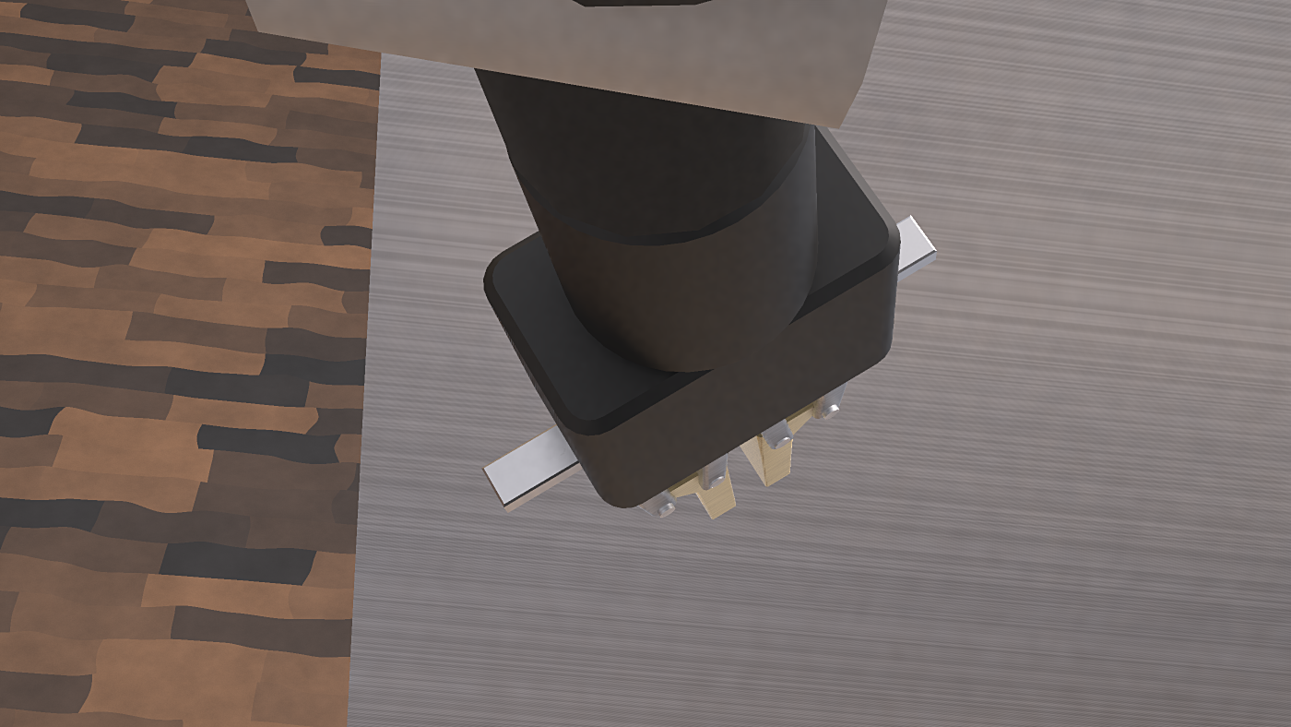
Prompt: What's the distance between the spot at pixel (1237, 613) and the spot at pixel (573, 114), in cm?
Response: Around 67.1 cm, point to point.

Prompt: Distance between the spot at pixel (139, 389) and the spot at pixel (568, 331) please
Measure in cm.
Response: Close to 158.7 cm.

Prompt: What's the length of the vector from the spot at pixel (752, 408) to the spot at pixel (1272, 321), in cm?
Response: The distance is about 41.3 cm.

Prompt: What depth does the camera see the spot at pixel (568, 331) at, in cm?
Response: The depth is 32.5 cm.

Prompt: how far away is the spot at pixel (752, 408) from the camera in this shot
Measure in cm.
Response: Approximately 35.5 cm.

